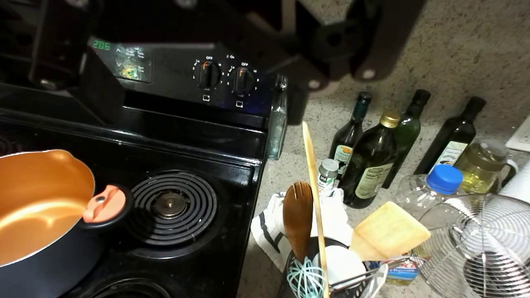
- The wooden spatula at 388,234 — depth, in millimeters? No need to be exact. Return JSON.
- {"value_mm": 377}
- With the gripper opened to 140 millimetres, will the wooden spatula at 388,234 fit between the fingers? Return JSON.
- {"value": true}
